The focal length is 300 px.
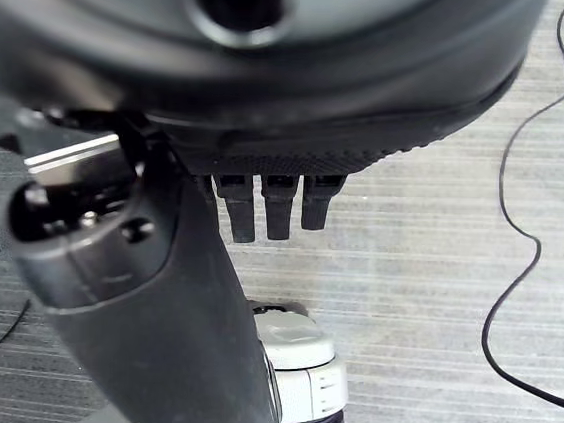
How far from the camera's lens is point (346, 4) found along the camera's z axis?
0.045 meters

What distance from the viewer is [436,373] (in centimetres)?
58.3

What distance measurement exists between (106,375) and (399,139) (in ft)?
0.246

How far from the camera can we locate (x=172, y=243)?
5.1cm

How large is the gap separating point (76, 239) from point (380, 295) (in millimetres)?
635

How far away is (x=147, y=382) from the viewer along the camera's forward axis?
6.4cm

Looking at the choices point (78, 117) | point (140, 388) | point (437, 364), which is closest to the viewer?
point (78, 117)

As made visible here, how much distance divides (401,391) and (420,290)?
19.6 centimetres

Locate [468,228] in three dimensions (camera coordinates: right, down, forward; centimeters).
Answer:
(37.4, 3.5, 62.7)

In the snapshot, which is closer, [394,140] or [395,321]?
[394,140]

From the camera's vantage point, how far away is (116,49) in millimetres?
38

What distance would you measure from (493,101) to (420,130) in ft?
0.070

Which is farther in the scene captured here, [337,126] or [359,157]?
[359,157]

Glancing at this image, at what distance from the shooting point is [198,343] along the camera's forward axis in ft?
0.214

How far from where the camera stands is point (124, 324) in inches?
1.96

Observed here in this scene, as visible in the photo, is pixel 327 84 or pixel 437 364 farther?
pixel 437 364

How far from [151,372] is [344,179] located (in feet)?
0.321

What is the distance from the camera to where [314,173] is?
0.087 m

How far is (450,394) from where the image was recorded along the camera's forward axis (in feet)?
1.888

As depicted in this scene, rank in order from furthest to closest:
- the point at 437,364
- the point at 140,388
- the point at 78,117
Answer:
the point at 437,364, the point at 140,388, the point at 78,117

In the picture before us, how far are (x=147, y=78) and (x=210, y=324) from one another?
4.9cm

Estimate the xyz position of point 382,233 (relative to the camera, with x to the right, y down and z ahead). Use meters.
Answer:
(0.205, 0.046, 0.628)

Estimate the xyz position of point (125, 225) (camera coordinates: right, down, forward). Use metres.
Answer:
(-0.023, 0.002, 0.043)
